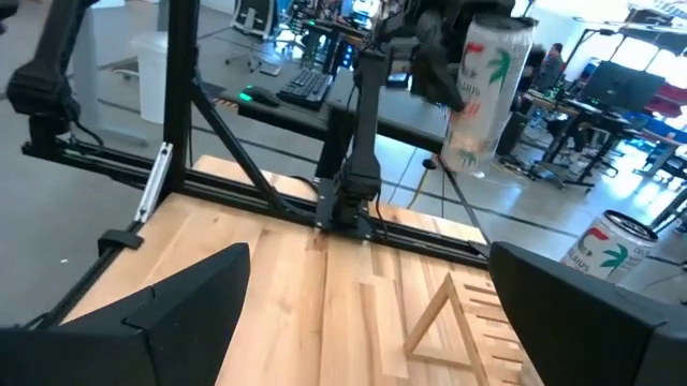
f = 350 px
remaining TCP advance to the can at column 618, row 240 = 22.6 cm.
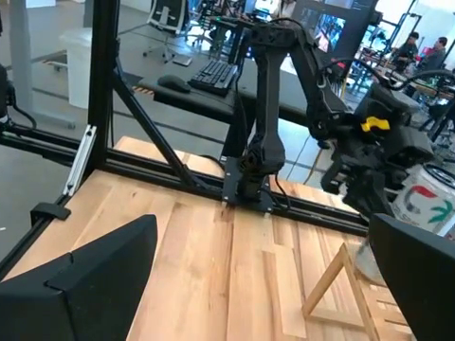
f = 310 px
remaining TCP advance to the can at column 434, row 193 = 22.0 cm.
